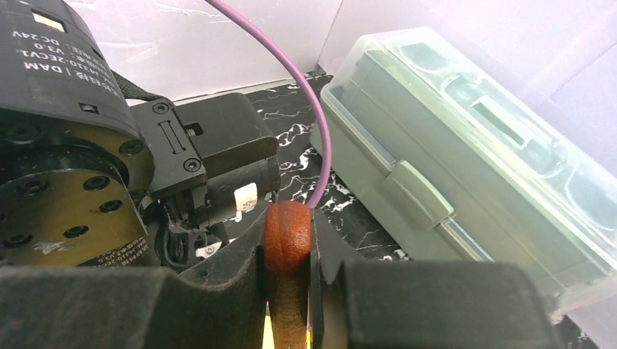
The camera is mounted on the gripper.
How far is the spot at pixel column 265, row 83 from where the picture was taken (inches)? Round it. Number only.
25
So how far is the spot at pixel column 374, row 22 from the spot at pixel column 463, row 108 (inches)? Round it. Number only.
13
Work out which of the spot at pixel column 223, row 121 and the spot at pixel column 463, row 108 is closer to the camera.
spot at pixel column 223, row 121
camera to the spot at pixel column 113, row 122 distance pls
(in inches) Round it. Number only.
3
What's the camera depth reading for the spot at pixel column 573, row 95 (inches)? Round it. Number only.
17
